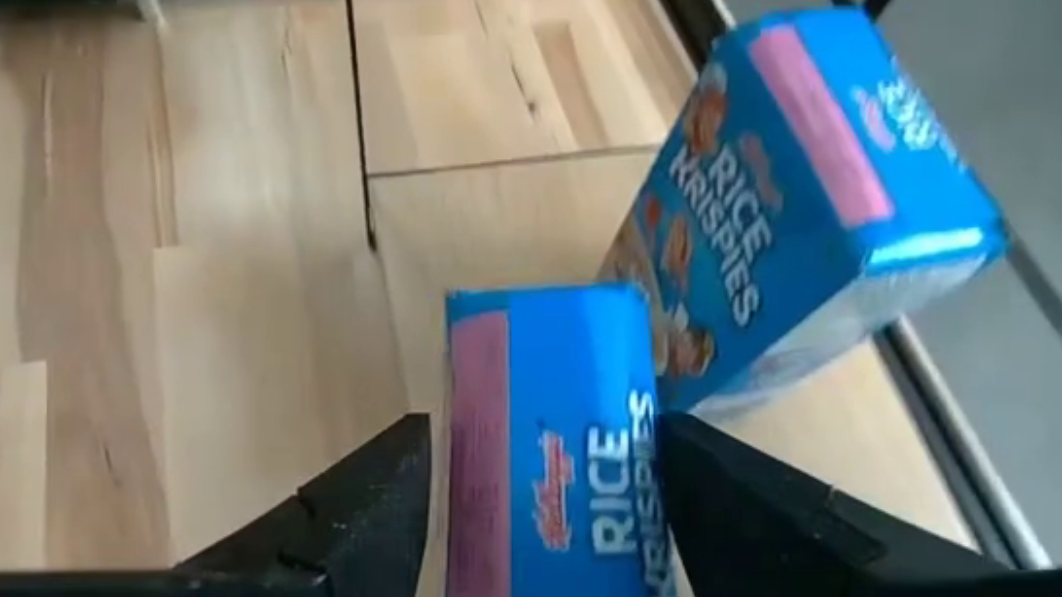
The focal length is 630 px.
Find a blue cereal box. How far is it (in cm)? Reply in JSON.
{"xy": [812, 220], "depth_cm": 14.0}
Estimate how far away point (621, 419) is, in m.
0.100
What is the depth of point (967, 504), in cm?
25.4
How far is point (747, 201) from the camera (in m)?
0.158
